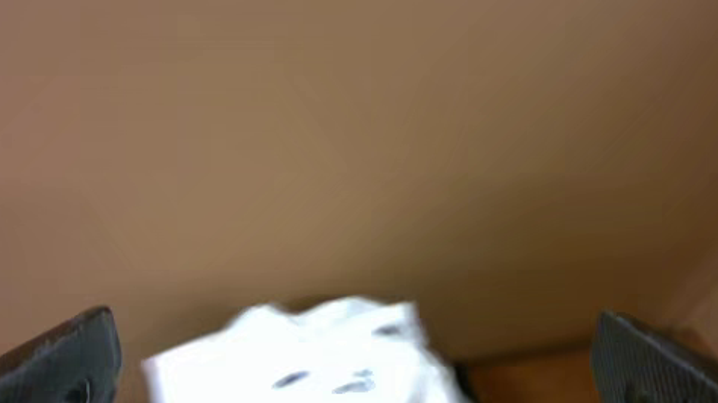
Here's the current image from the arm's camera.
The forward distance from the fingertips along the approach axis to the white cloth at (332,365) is 106 millimetres.
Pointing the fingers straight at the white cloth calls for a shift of 17 millimetres left and 126 millimetres down.
